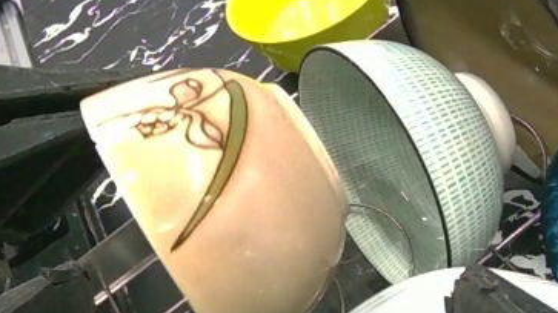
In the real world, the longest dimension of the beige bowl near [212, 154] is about 9.5 cm.
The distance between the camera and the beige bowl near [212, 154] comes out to 20.5 cm.
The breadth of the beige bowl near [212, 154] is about 6.5 cm.
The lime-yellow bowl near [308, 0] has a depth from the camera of 48.1 cm.
